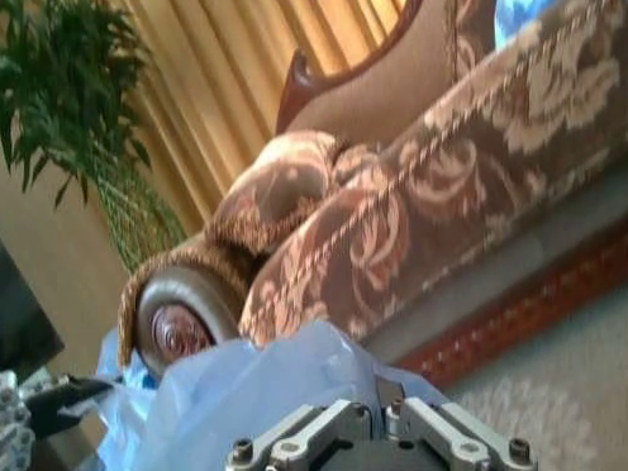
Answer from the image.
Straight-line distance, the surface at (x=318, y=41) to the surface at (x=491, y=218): 186 cm.
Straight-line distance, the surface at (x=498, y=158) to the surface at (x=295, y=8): 187 cm.
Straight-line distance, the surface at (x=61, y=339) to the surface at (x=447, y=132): 222 cm.
